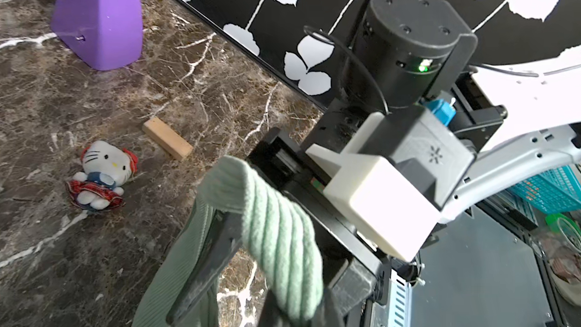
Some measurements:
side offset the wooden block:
216 millimetres left
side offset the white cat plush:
238 millimetres left
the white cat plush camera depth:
359 millimetres
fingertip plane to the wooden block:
351 millimetres
